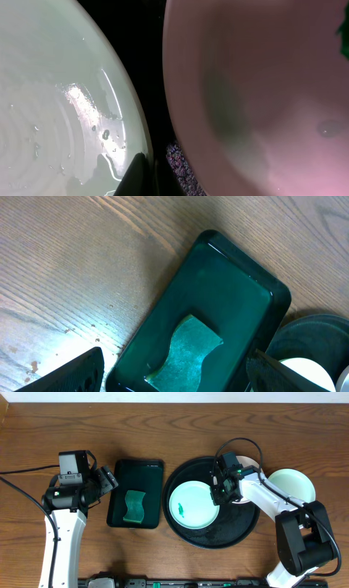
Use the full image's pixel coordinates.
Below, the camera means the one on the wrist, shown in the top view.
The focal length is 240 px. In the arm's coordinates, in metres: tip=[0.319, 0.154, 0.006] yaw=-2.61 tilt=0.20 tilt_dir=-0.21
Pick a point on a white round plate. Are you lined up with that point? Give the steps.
White round plate: at (24, 94)
Where the gripper would land: (146, 165)
Gap right in the picture: about -0.056 m
Gap up in the picture: about 0.026 m
Picture right, in the arm's axes = (cos(yaw), sin(yaw)) = (cos(-2.61), sin(-2.61)) = (-0.862, -0.507)
Picture up, in the arm's axes = (-sin(yaw), cos(yaw)) = (0.507, -0.862)
Move = gap right * picture right + gap up * picture up = -0.056 * (-0.862, -0.507) + 0.026 * (0.507, -0.862) = (0.061, 0.006) m
Goal = tip + move = (0.319, 0.154) + (0.061, 0.006) = (0.380, 0.160) m
Distance to move = sqrt(0.061^2 + 0.006^2) = 0.061 m
Lined up (within 0.02 m)? 0.061 >= 0.02, so no
